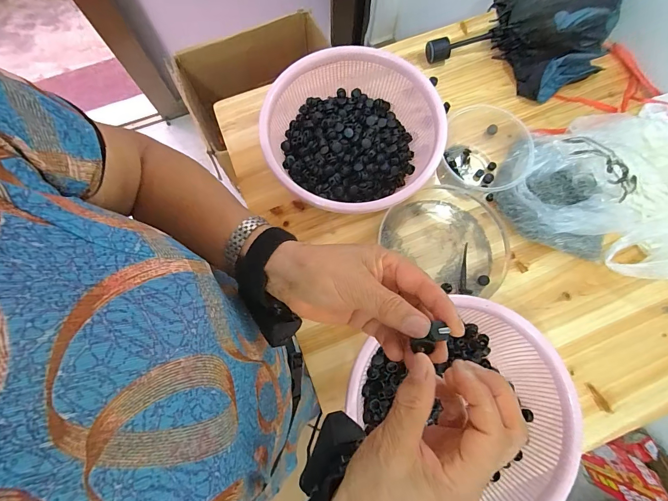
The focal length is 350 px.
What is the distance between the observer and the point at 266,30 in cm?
118.6

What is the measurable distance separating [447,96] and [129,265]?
0.648 metres

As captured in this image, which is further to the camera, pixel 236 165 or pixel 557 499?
pixel 236 165

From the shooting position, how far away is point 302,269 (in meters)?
0.261

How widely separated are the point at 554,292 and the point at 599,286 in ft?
0.247

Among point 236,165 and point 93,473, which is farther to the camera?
point 236,165

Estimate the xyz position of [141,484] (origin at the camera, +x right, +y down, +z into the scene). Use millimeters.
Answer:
(-93, 113, 169)

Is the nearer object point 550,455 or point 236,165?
point 550,455

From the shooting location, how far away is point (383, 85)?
66.2cm

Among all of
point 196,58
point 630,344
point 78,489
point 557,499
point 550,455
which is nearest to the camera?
point 78,489

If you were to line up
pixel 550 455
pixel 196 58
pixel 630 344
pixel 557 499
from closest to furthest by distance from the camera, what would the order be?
pixel 557 499 → pixel 550 455 → pixel 630 344 → pixel 196 58

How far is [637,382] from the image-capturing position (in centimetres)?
52.8

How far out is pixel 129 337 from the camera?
17.8 centimetres

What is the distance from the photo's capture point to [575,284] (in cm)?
56.8

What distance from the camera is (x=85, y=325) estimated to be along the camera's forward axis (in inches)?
6.39

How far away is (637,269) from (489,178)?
10.24 inches

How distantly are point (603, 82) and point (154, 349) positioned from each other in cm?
85.6

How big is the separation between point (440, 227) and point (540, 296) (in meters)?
0.192

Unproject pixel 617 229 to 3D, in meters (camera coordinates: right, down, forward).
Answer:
(0.431, -0.033, 0.529)

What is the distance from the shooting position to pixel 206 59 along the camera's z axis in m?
1.197

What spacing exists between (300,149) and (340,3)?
1500 mm

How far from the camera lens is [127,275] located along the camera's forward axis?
7.43 inches

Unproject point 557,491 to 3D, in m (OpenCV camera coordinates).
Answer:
(0.257, 0.276, 0.399)
